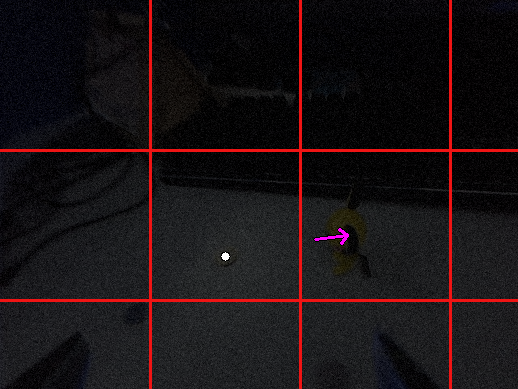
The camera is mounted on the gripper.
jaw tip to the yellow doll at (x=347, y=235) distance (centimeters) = 15.7
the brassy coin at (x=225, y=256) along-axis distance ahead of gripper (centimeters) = 17.4
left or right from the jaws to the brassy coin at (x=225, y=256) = left
